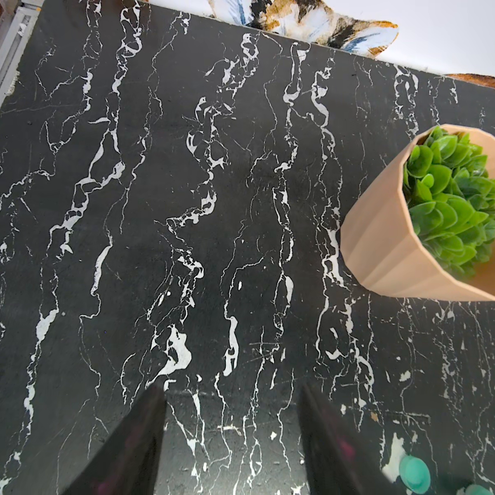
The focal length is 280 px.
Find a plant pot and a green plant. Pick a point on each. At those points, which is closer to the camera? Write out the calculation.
Plant pot: at (390, 263), depth ≈ 22.7 cm
Green plant: at (451, 191), depth ≈ 20.3 cm
Comparison: 20.3 < 22.7
Answer: green plant
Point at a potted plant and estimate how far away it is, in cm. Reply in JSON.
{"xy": [472, 246], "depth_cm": 21.3}
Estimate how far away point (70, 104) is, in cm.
31.5
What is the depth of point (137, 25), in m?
0.36
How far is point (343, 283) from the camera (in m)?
0.30
